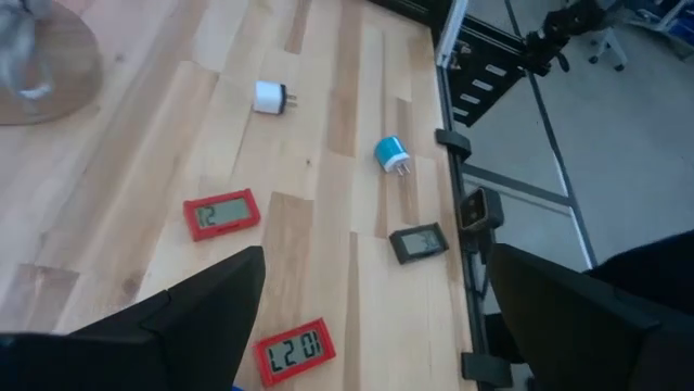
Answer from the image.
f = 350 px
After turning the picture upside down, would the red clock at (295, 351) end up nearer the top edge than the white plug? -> yes
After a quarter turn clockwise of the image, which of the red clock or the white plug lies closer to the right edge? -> the white plug
